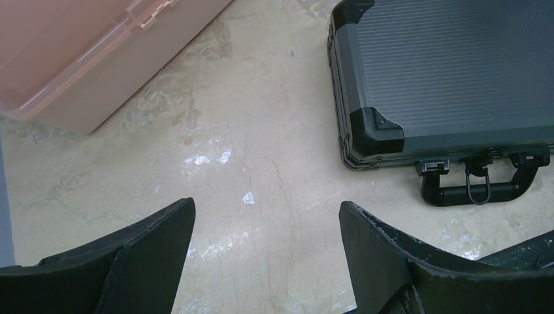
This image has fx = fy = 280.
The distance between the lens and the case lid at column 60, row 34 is 11.6 inches.
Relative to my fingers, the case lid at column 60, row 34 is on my left.
